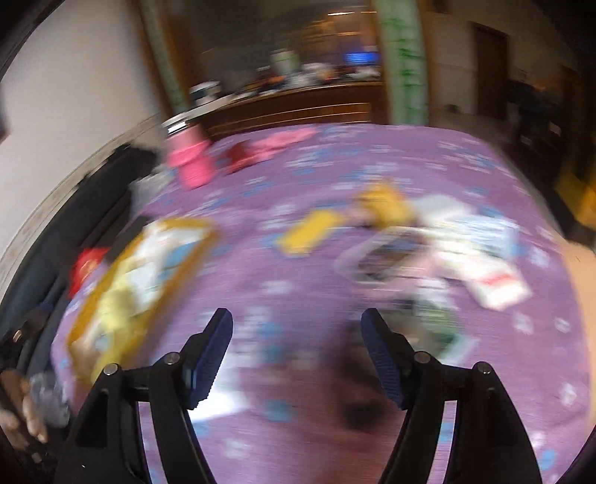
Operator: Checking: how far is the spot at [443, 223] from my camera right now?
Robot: 0.235 m
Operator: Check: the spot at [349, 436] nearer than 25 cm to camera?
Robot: yes
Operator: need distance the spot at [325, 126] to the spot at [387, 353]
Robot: 0.654 m
